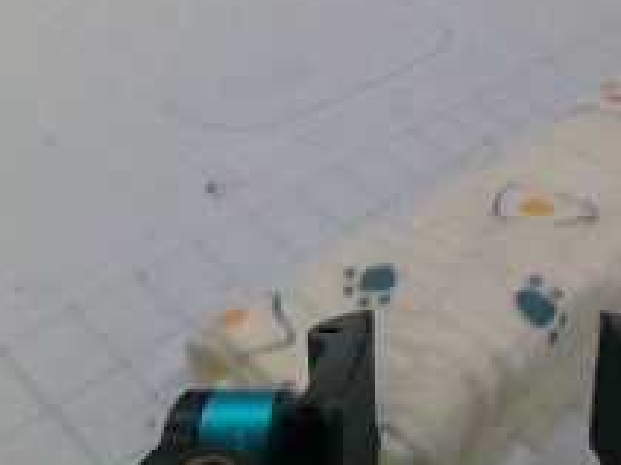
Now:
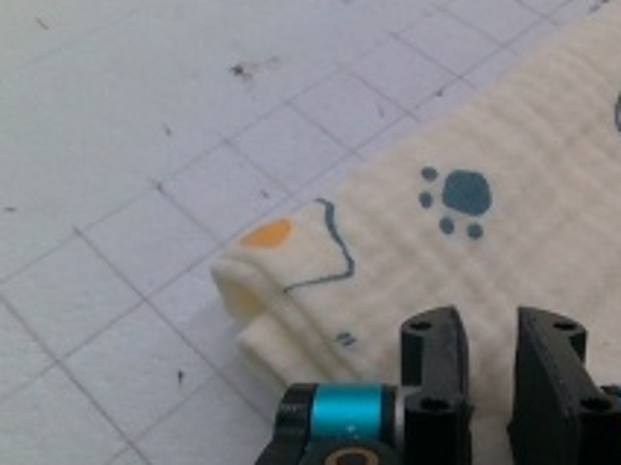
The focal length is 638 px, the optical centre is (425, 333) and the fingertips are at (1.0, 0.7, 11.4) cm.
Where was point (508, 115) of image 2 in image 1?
[417, 233]
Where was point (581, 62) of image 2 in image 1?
[473, 195]
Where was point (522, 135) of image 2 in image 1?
[425, 246]
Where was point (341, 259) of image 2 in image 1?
[284, 333]
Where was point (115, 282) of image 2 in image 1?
[102, 349]
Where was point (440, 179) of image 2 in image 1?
[359, 275]
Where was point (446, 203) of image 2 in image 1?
[362, 291]
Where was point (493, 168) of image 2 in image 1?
[400, 265]
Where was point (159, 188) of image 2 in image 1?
[142, 278]
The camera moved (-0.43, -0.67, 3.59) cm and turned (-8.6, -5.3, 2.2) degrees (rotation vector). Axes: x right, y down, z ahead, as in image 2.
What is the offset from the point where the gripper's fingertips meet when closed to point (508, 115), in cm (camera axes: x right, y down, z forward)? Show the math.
Match in image 1: (417, 233)
Lens distortion: small
Corrected for the turn = (417, 233) rotated by (8.6, 5.3, -2.2) degrees = (471, 130)
Parallax in x = 471 - 508 = -37 px
Pixels from centre = 471 - 425 = 46 px
Depth = (focal length * move right - pixels from centre * move ahead) / parallax = (638 * (-0.43) - 46 * 3.59) / (-37) = (-274.34 - 165.14) / (-37) = -439.48 / (-37) = 11.9 cm
Right of the camera = (x - centre x) * depth / focal length = (508 - 425) * 11.9 / 638 = 1.5 cm
Down from the camera = (y - centre y) * depth / focal length = (115 - 333) * 11.9 / 638 = -4.1 cm
From the fingertips = (right, down, depth) - fingertips = (1.5, -4.1, 11.9) - (1.0, 0.7, 11.4) = (0.5, -4.8, 0.5) cm
Between the fingers? no
